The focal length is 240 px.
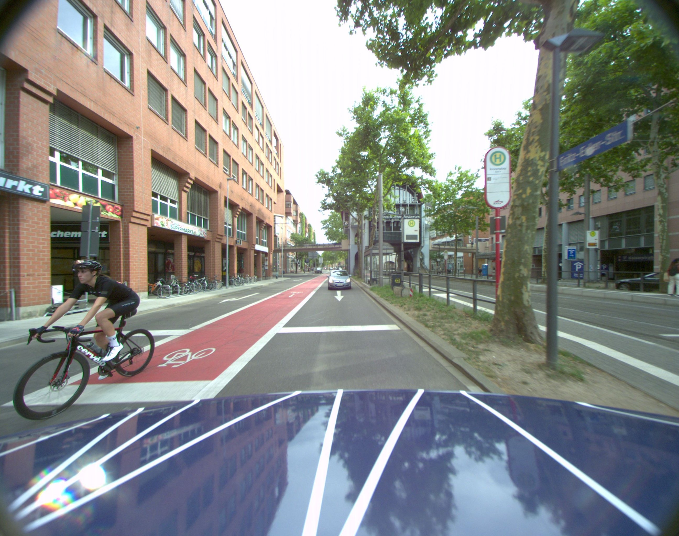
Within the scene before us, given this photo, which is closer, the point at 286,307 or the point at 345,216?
the point at 286,307

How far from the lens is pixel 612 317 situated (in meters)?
7.86

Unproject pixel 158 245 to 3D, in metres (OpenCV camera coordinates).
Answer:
(-13.72, -1.88, 17.90)

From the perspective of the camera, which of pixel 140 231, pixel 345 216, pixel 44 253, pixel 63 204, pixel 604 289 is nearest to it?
pixel 44 253

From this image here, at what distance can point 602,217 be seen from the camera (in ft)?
80.7

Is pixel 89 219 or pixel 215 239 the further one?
pixel 215 239

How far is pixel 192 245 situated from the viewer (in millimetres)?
20871

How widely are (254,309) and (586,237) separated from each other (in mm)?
19269

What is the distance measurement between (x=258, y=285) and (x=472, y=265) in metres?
46.5

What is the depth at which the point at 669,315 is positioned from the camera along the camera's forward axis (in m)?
8.06

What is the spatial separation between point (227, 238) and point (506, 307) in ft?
61.6

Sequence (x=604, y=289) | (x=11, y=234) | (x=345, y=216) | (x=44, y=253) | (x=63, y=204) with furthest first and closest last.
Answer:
1. (x=345, y=216)
2. (x=604, y=289)
3. (x=63, y=204)
4. (x=44, y=253)
5. (x=11, y=234)

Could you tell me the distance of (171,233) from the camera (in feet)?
45.1

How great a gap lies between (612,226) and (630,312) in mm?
23728

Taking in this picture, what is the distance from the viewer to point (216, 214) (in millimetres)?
18074

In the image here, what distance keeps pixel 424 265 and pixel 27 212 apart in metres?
44.1

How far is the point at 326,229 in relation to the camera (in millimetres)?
62094

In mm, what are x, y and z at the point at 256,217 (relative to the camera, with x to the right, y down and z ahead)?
(-9467, -6020, 26865)

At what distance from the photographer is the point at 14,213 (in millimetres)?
6976

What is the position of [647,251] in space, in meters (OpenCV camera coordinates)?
(32.77, -2.03, 25.47)

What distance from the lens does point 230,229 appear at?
71.7 ft

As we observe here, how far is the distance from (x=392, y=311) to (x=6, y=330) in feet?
35.9
